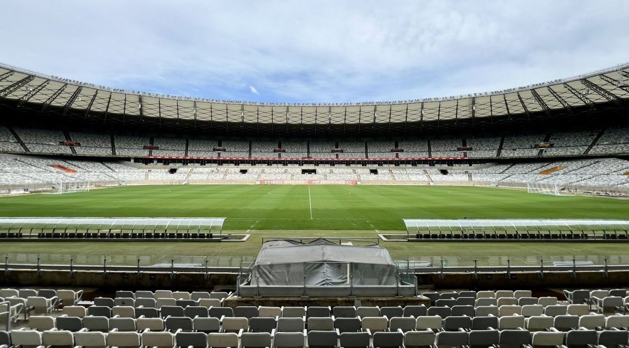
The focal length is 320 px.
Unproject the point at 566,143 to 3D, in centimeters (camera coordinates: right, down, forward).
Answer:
(6298, -754, 7938)

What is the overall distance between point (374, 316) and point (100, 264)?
10145mm

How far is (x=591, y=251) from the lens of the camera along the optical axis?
16891 millimetres

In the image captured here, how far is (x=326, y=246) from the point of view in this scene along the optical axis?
34.7 feet

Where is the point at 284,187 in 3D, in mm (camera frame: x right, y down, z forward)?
(-5966, 2646, 63875)

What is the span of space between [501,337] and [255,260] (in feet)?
22.1

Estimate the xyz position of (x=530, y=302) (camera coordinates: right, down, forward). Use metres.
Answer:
(5.76, 3.43, 8.45)

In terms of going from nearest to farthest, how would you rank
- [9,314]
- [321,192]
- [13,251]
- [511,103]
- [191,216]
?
[9,314]
[13,251]
[191,216]
[321,192]
[511,103]

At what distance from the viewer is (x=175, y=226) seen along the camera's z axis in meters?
19.4

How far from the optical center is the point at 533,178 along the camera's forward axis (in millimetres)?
67000

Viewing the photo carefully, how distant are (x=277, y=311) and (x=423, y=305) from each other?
11.4 feet

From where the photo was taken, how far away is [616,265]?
11.8m

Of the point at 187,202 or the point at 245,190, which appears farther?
the point at 245,190

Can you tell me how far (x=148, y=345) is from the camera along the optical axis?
235 inches

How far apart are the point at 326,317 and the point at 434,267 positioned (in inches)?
242

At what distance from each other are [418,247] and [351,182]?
5871cm

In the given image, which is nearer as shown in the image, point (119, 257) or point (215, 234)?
point (119, 257)

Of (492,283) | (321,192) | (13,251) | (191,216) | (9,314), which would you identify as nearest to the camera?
(9,314)

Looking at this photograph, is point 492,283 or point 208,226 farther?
point 208,226

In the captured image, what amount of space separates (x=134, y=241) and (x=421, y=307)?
18021 millimetres

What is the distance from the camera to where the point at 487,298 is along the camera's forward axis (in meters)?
8.64

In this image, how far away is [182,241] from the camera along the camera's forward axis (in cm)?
1955

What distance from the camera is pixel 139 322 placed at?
21.5 ft
